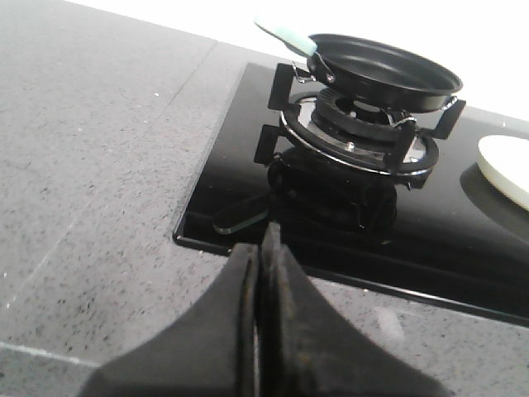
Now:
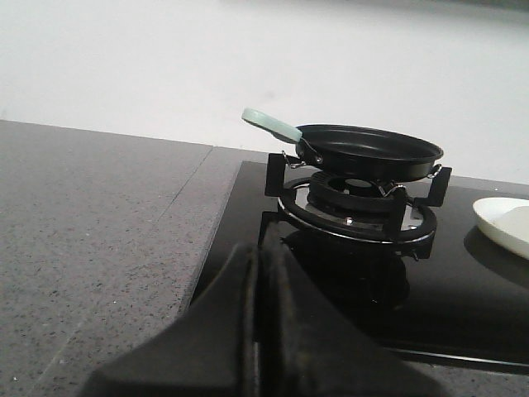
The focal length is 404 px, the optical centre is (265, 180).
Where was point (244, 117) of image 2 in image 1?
[257, 22]
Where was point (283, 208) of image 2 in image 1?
[284, 123]
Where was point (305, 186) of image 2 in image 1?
[310, 101]
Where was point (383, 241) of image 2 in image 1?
[381, 172]
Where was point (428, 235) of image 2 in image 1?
[427, 169]
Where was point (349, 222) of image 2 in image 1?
[350, 148]
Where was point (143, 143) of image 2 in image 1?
[142, 28]
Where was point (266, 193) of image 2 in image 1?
[269, 106]
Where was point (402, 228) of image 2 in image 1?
[403, 161]
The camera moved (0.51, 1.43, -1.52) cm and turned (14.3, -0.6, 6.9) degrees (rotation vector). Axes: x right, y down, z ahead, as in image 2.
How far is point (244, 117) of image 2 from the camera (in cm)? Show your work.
Same point in image 1: (257, 22)
Lens distortion: small
Without the rotation = (257, 22) rotated by (-14.3, 0.6, -6.9) degrees = (250, 131)
Parallax in y = 131 − 117 = 14 px
Pixels from centre = 131 − 180 = -49 px
Depth = (focal length × move down − pixels from centre × move ahead) / parallax = (404 × 1.43 − (-49) × (-1.52)) / 14 = (577.72 − 74.48) / 14 = 503.24 / 14 = 35.9 cm
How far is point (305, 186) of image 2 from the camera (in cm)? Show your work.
Same point in image 1: (310, 101)
Lens distortion: small
Without the rotation = (310, 101) rotated by (-14.3, 0.6, -6.9) degrees = (310, 198)
Parallax in y = 198 − 186 = 12 px
Pixels from centre = 198 − 180 = 18 px
Depth = (focal length × move down − pixels from centre × move ahead) / parallax = (404 × 1.43 − 18 × (-1.52)) / 12 = (577.72 − (-27.36)) / 12 = 605.08 / 12 = 50.4 cm
